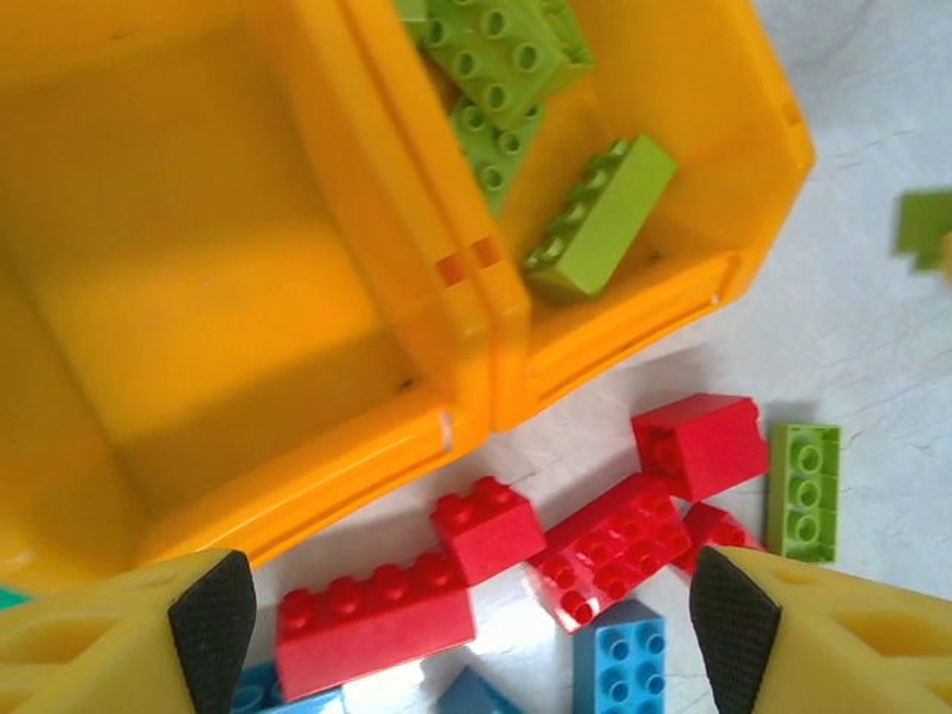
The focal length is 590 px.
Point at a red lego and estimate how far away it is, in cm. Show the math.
Location: (491, 528)
Opposite edges: (446, 547), (530, 503)
Apparent span = sqrt((530 - 446)^2 + (547 - 503)^2) = 95 px
Physical span ≈ 3.3 cm
Depth = focal length * physical span / apparent span = 590 * 3.3 / 95 = 20.5 cm
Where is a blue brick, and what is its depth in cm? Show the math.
Location: (619, 650)
Opposite edges: (573, 656), (662, 656)
Apparent span = 662 - 573 = 89 px
Physical span ≈ 3.5 cm
Depth = focal length * physical span / apparent span = 590 * 3.5 / 89 = 23.2 cm
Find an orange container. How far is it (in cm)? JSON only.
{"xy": [689, 75], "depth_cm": 19.7}
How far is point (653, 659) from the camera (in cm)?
23.2
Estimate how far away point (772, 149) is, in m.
0.18
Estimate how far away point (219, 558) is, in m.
0.08
